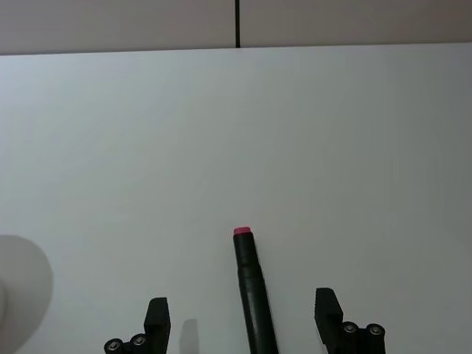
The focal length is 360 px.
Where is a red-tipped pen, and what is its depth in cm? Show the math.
Location: (246, 263)
Edge pixels: (243, 305), (268, 300)
Span in the image = sqrt((268 - 243)^2 + (305 - 300)^2) = 25 px
Physical span: about 1.6 cm
Depth = focal length * physical span / span in the image = 360 * 1.6 / 25 = 23.0 cm
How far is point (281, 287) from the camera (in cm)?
25.3
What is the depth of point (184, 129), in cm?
33.2
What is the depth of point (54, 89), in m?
0.369
